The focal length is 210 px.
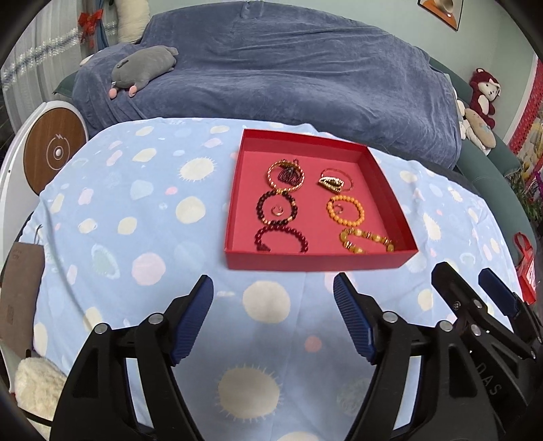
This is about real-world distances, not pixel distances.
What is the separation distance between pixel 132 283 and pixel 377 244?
1.106 ft

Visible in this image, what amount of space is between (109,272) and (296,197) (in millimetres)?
294

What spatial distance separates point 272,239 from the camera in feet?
0.883

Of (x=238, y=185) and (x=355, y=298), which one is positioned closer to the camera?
(x=355, y=298)

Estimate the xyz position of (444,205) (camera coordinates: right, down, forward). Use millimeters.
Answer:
(410, -36, 371)

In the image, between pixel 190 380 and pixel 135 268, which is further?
pixel 135 268

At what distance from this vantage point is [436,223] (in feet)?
1.081

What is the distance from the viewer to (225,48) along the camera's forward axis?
907 mm

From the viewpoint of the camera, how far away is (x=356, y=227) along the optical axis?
298 millimetres

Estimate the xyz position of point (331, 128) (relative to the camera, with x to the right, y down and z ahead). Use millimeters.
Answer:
(264, -405, 836)

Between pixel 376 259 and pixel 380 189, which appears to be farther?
pixel 380 189

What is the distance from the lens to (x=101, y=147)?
36.7 cm

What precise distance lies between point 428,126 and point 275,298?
4.022ft

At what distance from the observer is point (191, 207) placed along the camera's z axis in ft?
0.939

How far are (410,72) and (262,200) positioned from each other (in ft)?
4.885

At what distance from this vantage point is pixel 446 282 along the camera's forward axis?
0.094 metres

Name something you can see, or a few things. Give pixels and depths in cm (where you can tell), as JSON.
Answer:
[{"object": "red bead bracelet", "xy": [281, 238]}, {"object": "shallow red tray", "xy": [319, 261], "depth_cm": 22.1}, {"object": "pale blue spotted tablecloth", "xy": [142, 210], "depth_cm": 27.2}, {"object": "dark bead bracelet", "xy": [277, 210]}, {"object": "orange bead bracelet", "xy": [345, 210]}, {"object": "amber bracelet", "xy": [367, 242]}]

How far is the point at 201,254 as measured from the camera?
0.802 feet
